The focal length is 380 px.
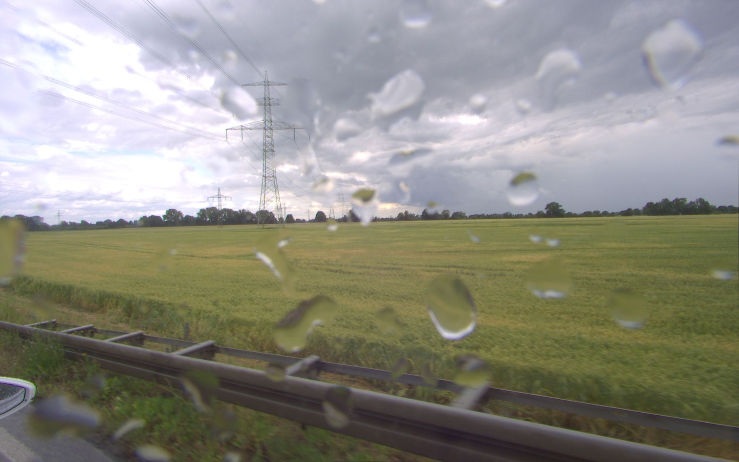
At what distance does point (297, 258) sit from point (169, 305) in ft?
55.0

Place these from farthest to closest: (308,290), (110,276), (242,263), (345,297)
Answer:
(242,263) → (110,276) → (308,290) → (345,297)

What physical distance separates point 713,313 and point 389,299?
841cm

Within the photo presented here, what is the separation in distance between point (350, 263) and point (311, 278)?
6036 mm

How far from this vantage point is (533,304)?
1090cm

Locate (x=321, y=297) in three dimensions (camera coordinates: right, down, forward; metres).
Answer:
(-1.61, 1.91, 12.69)

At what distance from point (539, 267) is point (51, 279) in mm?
22629

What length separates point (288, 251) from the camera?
35.4 m

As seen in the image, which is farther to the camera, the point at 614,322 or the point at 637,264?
the point at 637,264

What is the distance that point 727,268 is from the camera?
18.5m

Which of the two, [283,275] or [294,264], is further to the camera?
[294,264]

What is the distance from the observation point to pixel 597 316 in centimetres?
963

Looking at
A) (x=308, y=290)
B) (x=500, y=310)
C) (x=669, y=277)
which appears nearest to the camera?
(x=500, y=310)

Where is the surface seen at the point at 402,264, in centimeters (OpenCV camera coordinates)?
(189, 148, 2225)

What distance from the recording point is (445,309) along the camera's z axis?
10.7m

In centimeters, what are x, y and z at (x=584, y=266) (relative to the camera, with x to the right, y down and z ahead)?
(1116, 144, 1967)

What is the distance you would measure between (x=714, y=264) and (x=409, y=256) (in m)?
17.0

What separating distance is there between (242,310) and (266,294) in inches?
121

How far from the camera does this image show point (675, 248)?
96.9 feet

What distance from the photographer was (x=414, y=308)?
35.5 feet

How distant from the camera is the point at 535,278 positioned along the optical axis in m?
15.8

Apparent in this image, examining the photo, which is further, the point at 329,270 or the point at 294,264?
the point at 294,264

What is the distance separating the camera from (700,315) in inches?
373
